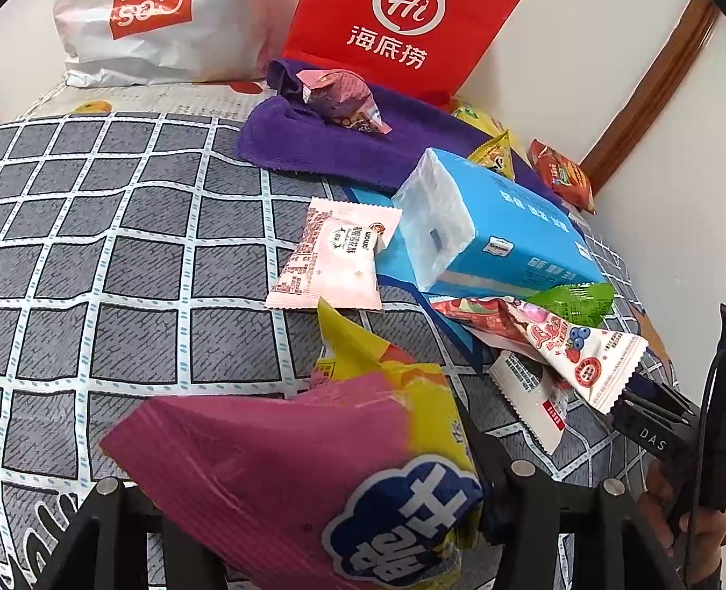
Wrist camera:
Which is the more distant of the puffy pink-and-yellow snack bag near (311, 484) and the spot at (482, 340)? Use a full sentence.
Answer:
Comparing the spot at (482, 340) and the puffy pink-and-yellow snack bag near (311, 484), the more distant object is the spot at (482, 340).
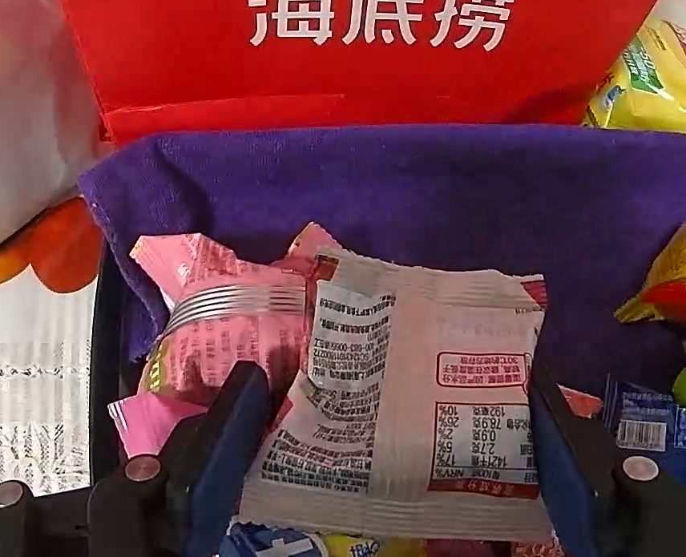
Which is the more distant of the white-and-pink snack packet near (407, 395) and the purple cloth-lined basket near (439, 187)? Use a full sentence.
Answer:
Comparing the purple cloth-lined basket near (439, 187) and the white-and-pink snack packet near (407, 395), the more distant object is the purple cloth-lined basket.
